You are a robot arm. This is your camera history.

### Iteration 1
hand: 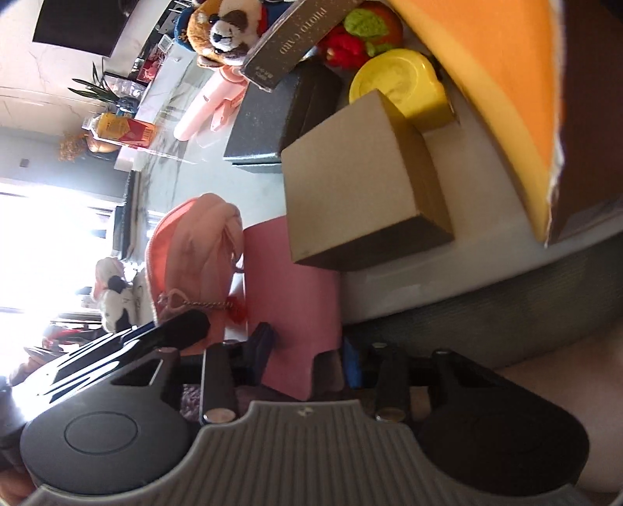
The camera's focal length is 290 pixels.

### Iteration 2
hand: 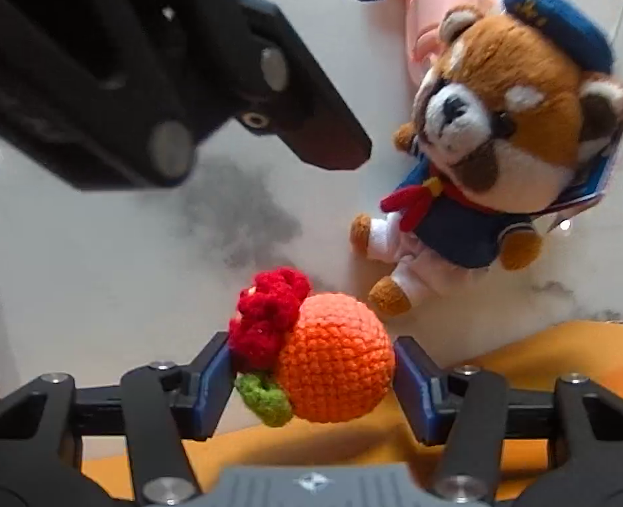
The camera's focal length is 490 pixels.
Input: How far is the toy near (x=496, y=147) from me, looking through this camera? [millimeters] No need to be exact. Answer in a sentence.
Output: The picture puts the toy near (x=496, y=147) at a depth of 153 mm.
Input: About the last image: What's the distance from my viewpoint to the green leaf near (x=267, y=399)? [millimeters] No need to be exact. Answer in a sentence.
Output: Seen from the camera, the green leaf near (x=267, y=399) lies at a depth of 128 mm.
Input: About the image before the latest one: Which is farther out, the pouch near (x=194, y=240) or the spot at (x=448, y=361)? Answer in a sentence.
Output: Between the pouch near (x=194, y=240) and the spot at (x=448, y=361), the greater distance from the camera belongs to the pouch near (x=194, y=240).
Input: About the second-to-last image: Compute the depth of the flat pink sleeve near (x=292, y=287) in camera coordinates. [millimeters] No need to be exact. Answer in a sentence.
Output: The picture puts the flat pink sleeve near (x=292, y=287) at a depth of 149 mm.
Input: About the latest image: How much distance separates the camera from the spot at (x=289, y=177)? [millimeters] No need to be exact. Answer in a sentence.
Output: The picture puts the spot at (x=289, y=177) at a depth of 225 mm.
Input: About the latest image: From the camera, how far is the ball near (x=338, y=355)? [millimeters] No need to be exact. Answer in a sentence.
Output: The ball near (x=338, y=355) lies at roughly 124 mm from the camera.
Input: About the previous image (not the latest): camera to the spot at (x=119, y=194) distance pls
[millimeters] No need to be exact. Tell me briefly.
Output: The spot at (x=119, y=194) is at a depth of 2342 mm.
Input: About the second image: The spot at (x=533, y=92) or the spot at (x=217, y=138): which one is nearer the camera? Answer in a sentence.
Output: Checking the spot at (x=533, y=92) against the spot at (x=217, y=138), the one with less depth is the spot at (x=533, y=92).
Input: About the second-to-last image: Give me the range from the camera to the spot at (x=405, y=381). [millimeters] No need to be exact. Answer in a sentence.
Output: The spot at (x=405, y=381) appears at a camera distance of 71 mm.
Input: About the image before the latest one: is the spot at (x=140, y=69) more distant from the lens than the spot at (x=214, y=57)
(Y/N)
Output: Y
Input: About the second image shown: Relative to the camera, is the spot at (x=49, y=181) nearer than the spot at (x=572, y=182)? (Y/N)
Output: N
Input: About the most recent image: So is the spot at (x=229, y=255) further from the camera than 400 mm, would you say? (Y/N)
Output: N
